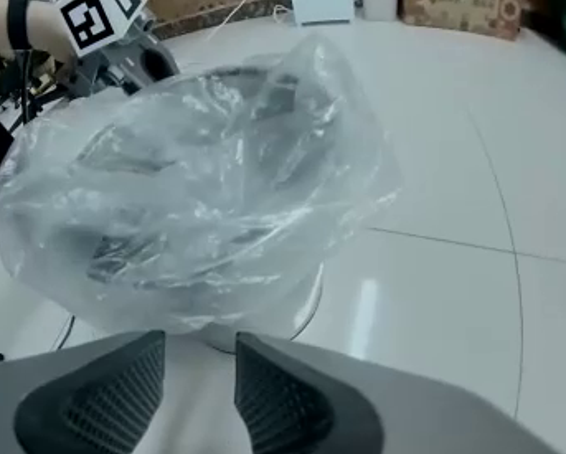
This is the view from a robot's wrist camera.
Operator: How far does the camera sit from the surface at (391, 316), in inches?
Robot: 14.8 inches
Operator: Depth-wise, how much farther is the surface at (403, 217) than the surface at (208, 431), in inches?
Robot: 6.8 inches
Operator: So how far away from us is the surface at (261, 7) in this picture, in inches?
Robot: 52.8 inches
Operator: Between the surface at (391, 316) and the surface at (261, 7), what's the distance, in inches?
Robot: 73.5 inches
